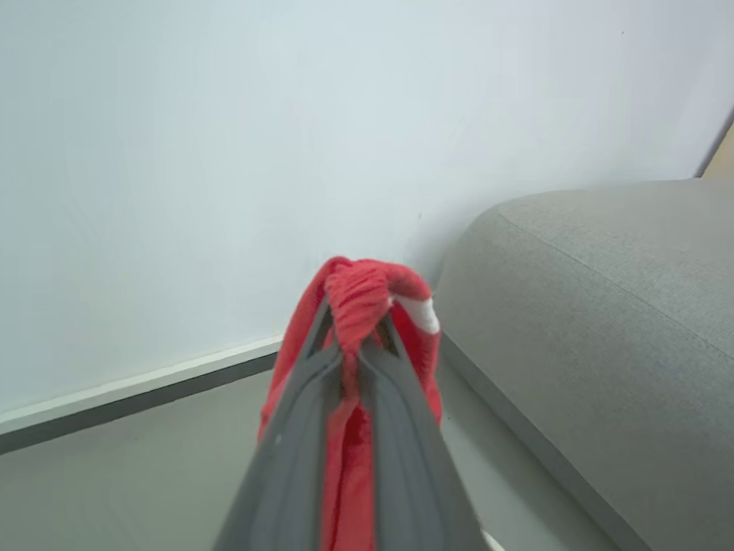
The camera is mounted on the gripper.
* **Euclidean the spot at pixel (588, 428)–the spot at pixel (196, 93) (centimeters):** 55.0
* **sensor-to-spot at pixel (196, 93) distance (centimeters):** 33.8
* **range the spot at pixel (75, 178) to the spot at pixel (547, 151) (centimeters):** 74.4
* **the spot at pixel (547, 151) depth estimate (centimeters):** 72.2
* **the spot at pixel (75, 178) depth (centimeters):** 31.5
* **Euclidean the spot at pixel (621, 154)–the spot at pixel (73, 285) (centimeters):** 105.8
